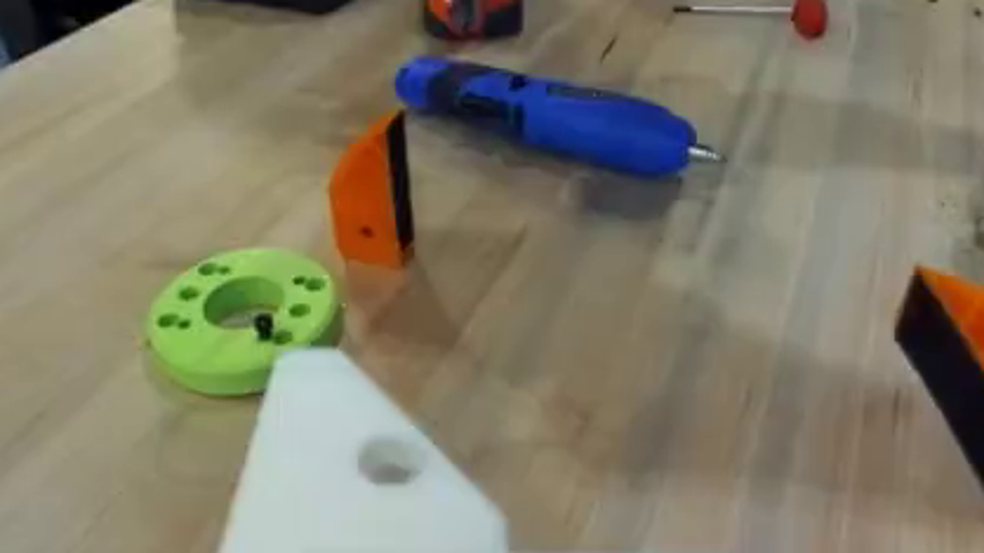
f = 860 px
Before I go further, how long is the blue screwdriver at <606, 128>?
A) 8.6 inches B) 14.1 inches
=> A
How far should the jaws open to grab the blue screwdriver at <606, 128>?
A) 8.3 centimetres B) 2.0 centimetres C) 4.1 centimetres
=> C
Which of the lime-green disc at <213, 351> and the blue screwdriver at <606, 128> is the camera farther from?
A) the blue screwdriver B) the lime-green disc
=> A
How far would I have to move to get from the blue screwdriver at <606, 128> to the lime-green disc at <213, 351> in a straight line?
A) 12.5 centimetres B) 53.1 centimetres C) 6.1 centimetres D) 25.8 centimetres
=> D
